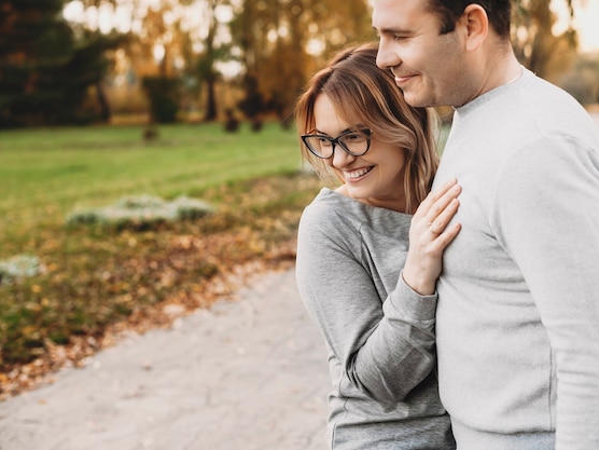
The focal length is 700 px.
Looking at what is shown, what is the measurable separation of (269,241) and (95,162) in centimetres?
1210

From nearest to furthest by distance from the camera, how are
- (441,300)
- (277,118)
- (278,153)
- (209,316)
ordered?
(441,300), (209,316), (278,153), (277,118)

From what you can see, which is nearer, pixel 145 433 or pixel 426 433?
pixel 426 433

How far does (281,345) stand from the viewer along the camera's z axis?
5.49 meters

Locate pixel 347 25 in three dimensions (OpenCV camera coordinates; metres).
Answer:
(1.40, -5.81, 20.37)

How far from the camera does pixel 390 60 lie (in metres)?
1.51

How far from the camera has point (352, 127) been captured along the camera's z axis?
1.86 m

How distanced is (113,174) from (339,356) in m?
16.4

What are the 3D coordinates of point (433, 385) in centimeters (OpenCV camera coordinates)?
(33, 40, 174)

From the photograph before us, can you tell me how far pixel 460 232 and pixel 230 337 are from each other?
4.59 metres

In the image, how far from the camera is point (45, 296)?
6668 millimetres

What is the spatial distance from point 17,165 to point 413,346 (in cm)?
1947

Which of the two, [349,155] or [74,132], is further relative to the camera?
[74,132]

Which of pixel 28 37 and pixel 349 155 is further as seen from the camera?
pixel 28 37

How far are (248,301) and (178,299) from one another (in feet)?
2.28

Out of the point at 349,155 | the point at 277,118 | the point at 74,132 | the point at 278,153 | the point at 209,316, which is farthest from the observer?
the point at 277,118

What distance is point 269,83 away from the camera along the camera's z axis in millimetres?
26707

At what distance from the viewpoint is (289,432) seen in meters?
4.05

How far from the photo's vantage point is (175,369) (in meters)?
5.13

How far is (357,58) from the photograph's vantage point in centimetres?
191

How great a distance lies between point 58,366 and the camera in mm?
5279

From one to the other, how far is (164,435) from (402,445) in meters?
2.63

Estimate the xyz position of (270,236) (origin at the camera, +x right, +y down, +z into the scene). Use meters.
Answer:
(-0.39, 0.16, 9.43)
